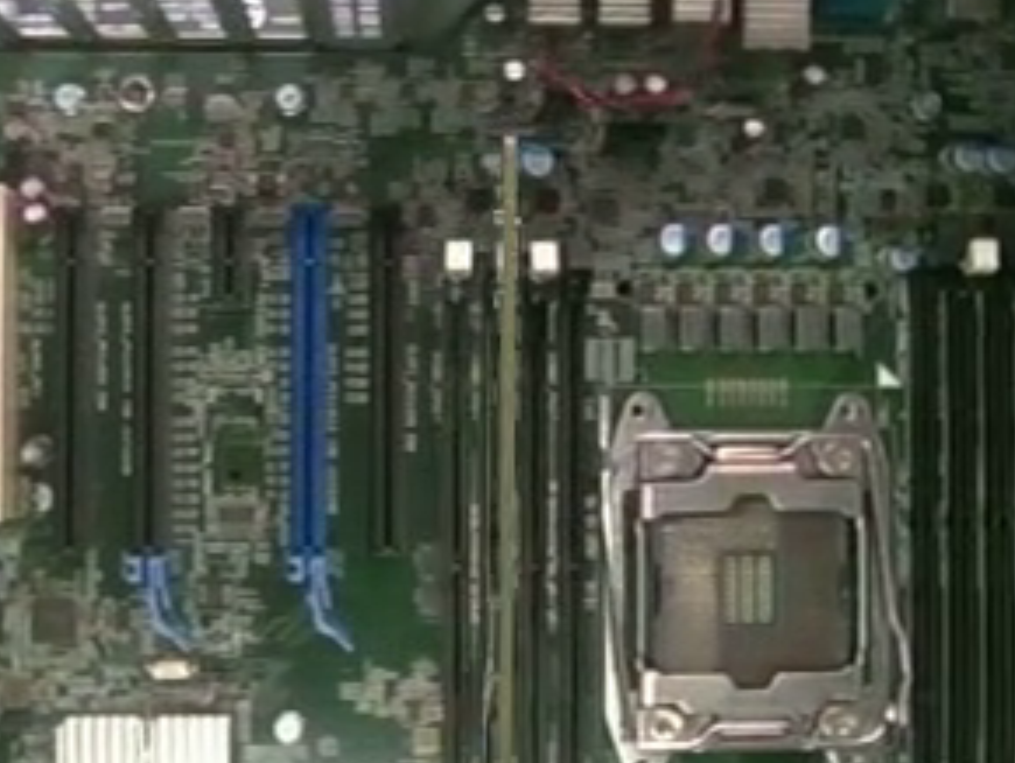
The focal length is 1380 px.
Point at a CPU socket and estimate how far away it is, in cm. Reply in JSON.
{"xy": [754, 624], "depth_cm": 36.2}
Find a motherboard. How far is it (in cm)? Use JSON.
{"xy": [372, 579], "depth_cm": 36.2}
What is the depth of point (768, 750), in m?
0.363
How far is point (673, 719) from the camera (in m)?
0.360
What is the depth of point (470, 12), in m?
0.367
